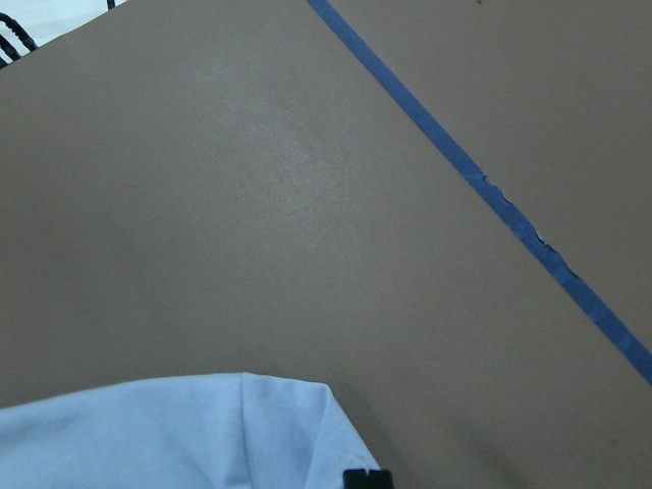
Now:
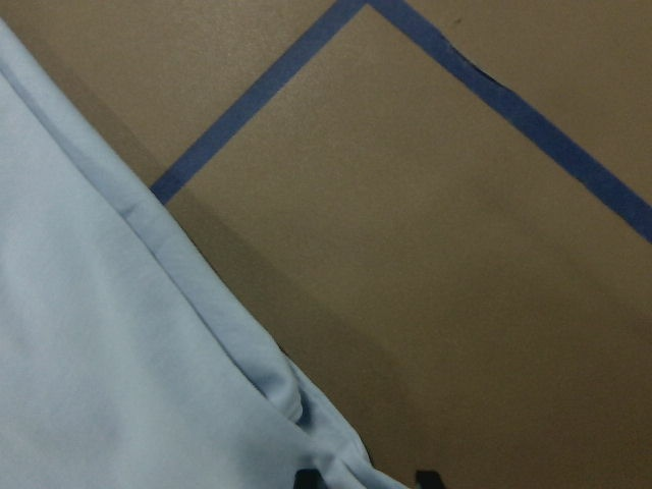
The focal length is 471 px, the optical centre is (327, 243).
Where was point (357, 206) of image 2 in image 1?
out of view
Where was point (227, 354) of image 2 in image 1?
out of view
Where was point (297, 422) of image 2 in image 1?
out of view
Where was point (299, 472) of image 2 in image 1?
out of view
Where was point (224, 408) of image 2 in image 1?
out of view
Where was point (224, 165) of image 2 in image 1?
out of view
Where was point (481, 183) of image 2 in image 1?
out of view
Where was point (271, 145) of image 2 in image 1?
out of view
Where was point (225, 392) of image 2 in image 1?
out of view
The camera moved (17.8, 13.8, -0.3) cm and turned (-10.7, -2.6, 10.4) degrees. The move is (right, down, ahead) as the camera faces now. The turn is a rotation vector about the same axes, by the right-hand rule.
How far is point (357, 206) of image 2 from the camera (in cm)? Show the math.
Same point in image 1: out of view, so can't triangulate
Depth by eye ≈ 17.8 cm
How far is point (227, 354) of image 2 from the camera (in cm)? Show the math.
Same point in image 1: out of view, so can't triangulate
Depth by eye ≈ 17.0 cm
